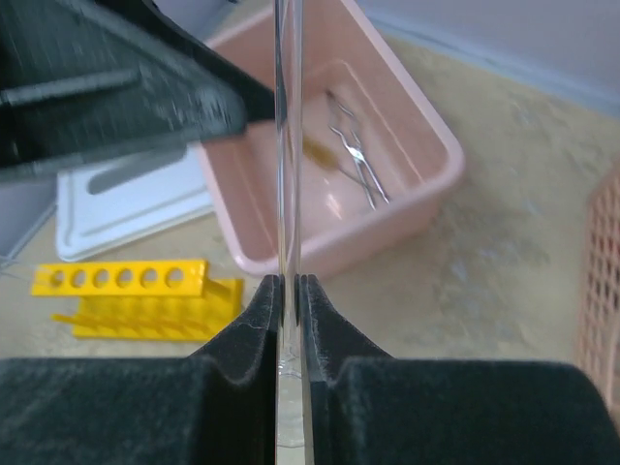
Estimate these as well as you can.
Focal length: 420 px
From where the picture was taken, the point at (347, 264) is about 0.468 m away.
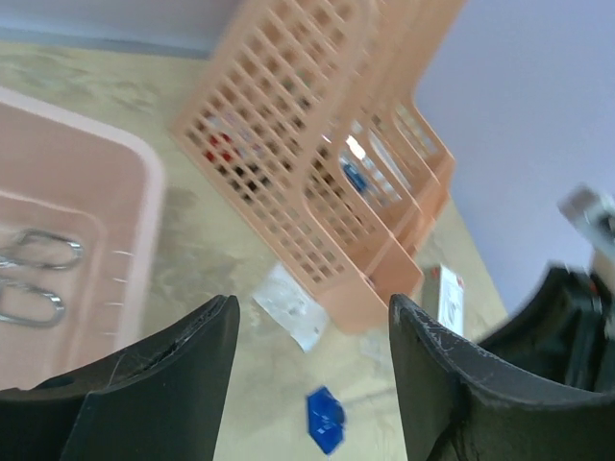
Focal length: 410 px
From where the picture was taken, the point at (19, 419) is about 0.047 m away.
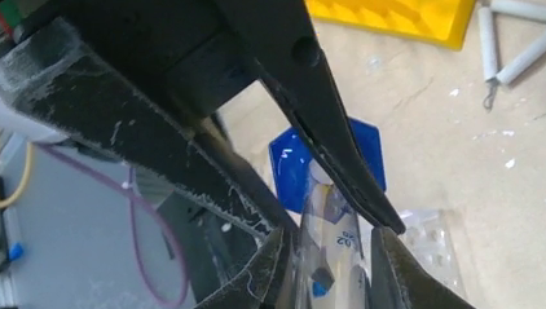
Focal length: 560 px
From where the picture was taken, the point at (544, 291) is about 0.348 m away.
